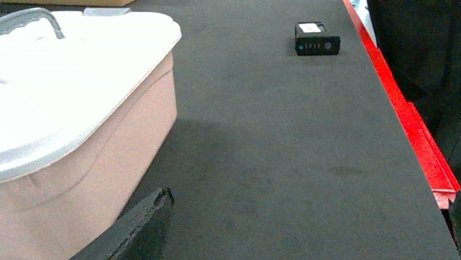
gripper tip distance to the box near (91, 156): 245 mm
